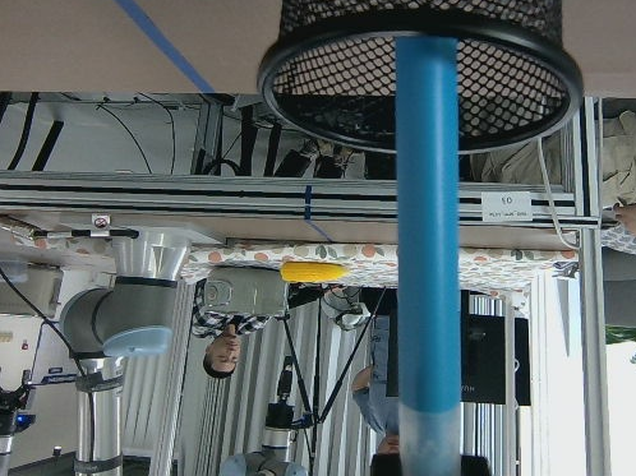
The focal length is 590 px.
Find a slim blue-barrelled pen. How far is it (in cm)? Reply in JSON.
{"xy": [425, 245], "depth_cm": 10.7}
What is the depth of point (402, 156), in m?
0.11
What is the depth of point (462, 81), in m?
0.17
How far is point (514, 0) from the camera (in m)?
0.10
